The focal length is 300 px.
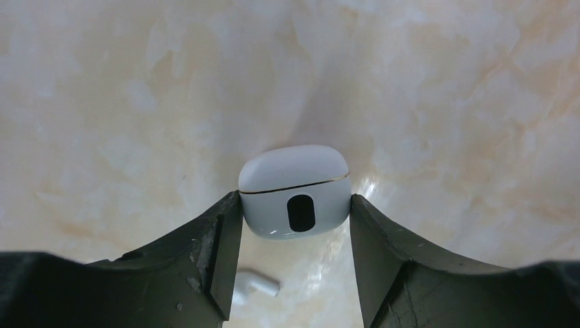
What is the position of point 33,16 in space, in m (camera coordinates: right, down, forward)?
(-0.118, -0.067, 0.133)

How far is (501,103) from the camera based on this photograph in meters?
0.15

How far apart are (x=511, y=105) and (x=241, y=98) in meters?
0.14

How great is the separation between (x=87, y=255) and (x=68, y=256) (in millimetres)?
11

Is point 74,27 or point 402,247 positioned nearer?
point 402,247

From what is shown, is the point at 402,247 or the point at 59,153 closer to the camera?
the point at 402,247

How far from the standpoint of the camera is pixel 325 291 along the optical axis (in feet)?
0.58

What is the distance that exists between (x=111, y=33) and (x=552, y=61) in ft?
0.70

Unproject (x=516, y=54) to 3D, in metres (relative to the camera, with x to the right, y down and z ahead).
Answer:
(0.109, -0.054, 0.144)

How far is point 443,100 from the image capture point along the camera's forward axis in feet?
0.49

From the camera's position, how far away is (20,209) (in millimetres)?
157

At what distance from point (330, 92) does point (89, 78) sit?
11.6 centimetres

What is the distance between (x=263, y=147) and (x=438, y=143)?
0.09 metres

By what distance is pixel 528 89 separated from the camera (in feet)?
0.49

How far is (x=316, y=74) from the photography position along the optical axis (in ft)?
0.47

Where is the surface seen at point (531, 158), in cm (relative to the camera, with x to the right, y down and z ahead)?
(12.8, -0.3, 15.8)

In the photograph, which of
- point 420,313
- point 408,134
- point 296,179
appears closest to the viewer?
point 420,313

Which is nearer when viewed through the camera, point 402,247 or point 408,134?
point 402,247

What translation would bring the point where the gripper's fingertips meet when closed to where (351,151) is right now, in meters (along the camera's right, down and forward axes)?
(0.030, -0.026, 0.005)

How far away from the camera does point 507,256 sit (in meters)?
0.17

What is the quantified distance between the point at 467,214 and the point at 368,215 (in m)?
0.09

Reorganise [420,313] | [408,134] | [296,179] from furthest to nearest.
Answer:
1. [408,134]
2. [296,179]
3. [420,313]

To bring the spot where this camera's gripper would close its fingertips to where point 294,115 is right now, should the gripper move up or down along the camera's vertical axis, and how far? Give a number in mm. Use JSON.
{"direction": "up", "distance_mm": 43}

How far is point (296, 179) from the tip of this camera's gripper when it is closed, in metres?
0.02

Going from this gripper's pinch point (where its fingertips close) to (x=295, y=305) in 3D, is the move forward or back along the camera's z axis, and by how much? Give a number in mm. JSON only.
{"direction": "forward", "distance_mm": 28}

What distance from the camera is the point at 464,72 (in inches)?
5.71

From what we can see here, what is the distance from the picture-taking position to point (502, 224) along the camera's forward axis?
0.551 ft
